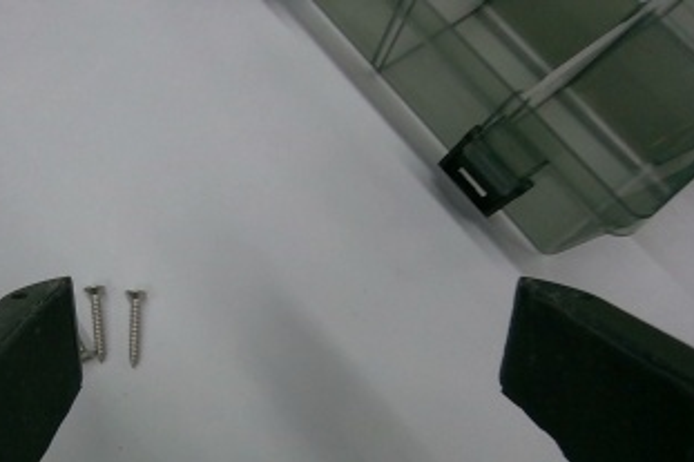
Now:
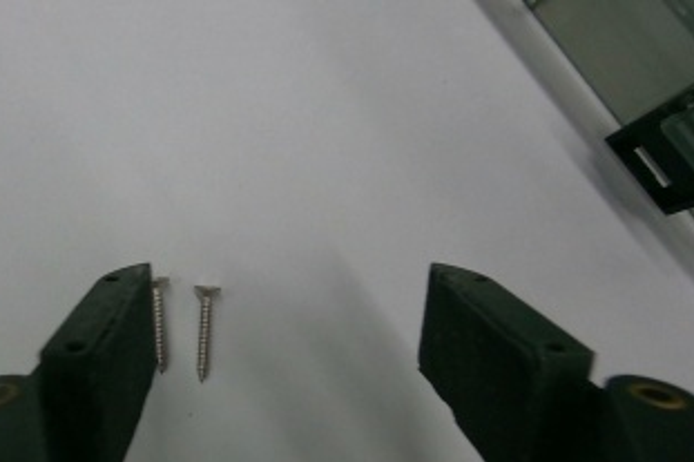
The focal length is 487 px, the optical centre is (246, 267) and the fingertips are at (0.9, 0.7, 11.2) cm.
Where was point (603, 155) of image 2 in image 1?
[441, 176]
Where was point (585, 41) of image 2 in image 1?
[415, 93]
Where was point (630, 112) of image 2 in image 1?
[453, 143]
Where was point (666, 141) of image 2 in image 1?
[470, 162]
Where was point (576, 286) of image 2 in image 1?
[428, 277]
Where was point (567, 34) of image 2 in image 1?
[407, 89]
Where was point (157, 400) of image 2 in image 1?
[94, 385]
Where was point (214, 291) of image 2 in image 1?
[141, 294]
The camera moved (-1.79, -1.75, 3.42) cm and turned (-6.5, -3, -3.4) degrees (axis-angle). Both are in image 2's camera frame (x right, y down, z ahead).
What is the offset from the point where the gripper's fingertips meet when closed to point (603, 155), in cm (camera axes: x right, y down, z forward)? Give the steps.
Same point in image 1: (441, 176)
Lens distortion: small
With the camera's turn undone = (441, 176) rotated by (6.5, 3, 3.4) degrees = (484, 128)
Shift in x = 484 - 603 = -119 px
Pixels from centre = 484 - 246 = 238 px
Depth = (focal length * move right - pixels from centre * move ahead) / shift = (487 * (-1.79) - 238 * 3.42) / (-119) = (-871.73 - 813.96) / (-119) = -1685.69 / (-119) = 14.2 cm
Right of the camera = (x - centre x) * depth / focal length = (603 - 246) * 14.2 / 487 = 10.4 cm
Down from the camera = (y - centre y) * depth / focal length = (155 - 267) * 14.2 / 487 = -3.3 cm
Offset = (right, down, depth) - fingertips = (10.4, -3.3, 14.2) - (0.9, 0.7, 11.2) = (9.5, -4.0, 3.0) cm
Would closing now pinch that exact spot? no
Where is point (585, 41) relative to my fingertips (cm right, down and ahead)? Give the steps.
Same point in image 1: (415, 93)
Lens distortion: small
With the camera's turn undone = (415, 93) rotated by (6.5, 3, 3.4) degrees = (466, 35)
Shift in x = 466 - 585 = -119 px
Pixels from centre = 466 - 246 = 220 px
Depth = (focal length * move right - pixels from centre * move ahead) / shift = (487 * (-1.79) - 220 * 3.42) / (-119) = (-871.73 - 752.4) / (-119) = -1624.13 / (-119) = 13.6 cm
Right of the camera: about 9.6 cm
Down from the camera: about -6.4 cm
Offset = (right, down, depth) - fingertips = (9.6, -6.4, 13.6) - (0.9, 0.7, 11.2) = (8.7, -7.1, 2.4) cm
Would closing now pinch that exact spot? no
